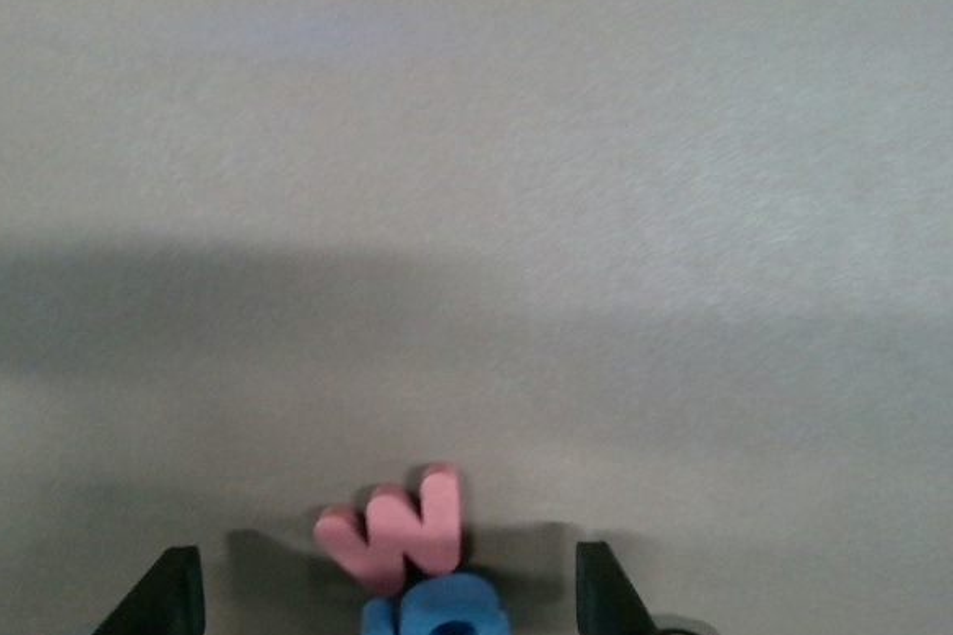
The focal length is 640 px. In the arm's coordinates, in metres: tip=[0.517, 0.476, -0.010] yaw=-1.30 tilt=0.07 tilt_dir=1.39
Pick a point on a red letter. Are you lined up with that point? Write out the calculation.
Red letter: pixel (393, 532)
Spot straight below the gripper: (391, 552)
Error right in the image ≈ 0.003 m
Error up in the image ≈ 0.011 m
Image right, in the arm's axes = (cos(yaw), sin(yaw)) = (cos(-1.30), sin(-1.30)) = (0.267, -0.964)
Image up, in the arm's axes = (-sin(yaw), cos(yaw)) = (0.964, 0.267)
Move = error right · image right + error up · image up = 0.003 · (0.267, -0.964) + 0.011 · (0.964, 0.267) = (0.011, 0.000) m
Goal = tip + move = (0.517, 0.476) + (0.011, 0.000) = (0.528, 0.476) m
Distance to move = √(0.011² + 0.000²) = 0.011 m
Lined up (within 0.02 m)? 0.011 < 0.02, so yes
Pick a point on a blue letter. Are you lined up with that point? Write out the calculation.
Blue letter: pixel (433, 632)
Spot straight below the gripper: (391, 552)
Error right in the image ≈ 0.012 m
Error up in the image ≈ -0.014 m
Image right, in the arm's axes = (cos(yaw), sin(yaw)) = (cos(-1.30), sin(-1.30)) = (0.267, -0.964)
Image up, in the arm's axes = (-sin(yaw), cos(yaw)) = (0.964, 0.267)
Move = error right · image right + error up · image up = 0.012 · (0.267, -0.964) + (-0.014) · (0.964, 0.267) = (-0.010, -0.015) m
Goal = tip + move = (0.517, 0.476) + (-0.010, -0.015) = (0.507, 0.461) m
Distance to move = √((-0.010)² + (-0.015)²) = 0.018 m
Lined up (within 0.02 m)? 0.018 < 0.02, so yes
